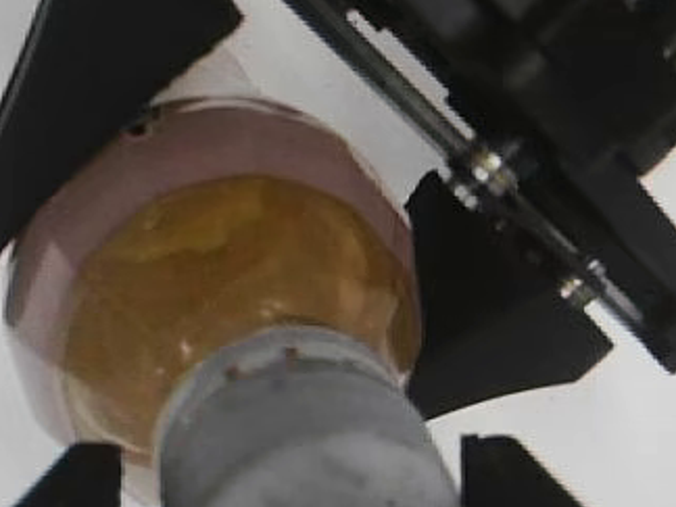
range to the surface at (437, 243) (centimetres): 19.1
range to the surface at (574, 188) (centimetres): 15.7
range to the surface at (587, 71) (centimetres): 12.8
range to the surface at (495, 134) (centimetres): 14.3
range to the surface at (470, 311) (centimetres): 17.4
